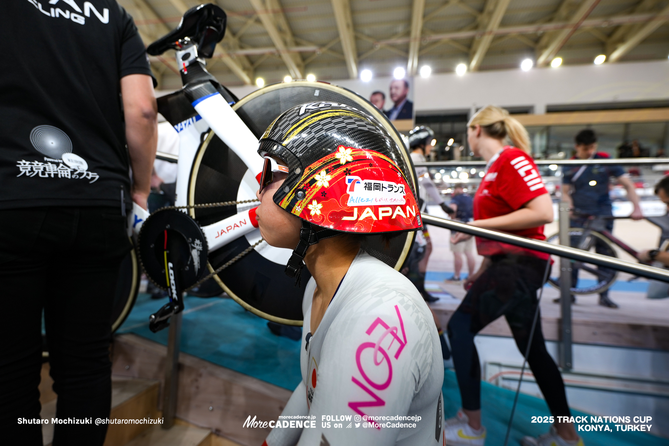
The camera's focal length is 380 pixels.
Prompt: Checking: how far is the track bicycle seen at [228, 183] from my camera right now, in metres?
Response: 1.113 metres

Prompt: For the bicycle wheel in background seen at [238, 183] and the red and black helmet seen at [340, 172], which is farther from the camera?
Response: The bicycle wheel in background

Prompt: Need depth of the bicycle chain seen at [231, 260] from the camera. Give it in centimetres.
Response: 106.6 centimetres

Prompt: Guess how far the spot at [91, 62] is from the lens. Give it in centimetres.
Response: 91.1 centimetres

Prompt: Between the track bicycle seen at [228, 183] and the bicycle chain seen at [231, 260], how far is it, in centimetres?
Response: 22.7 centimetres

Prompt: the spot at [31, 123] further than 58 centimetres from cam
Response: Yep

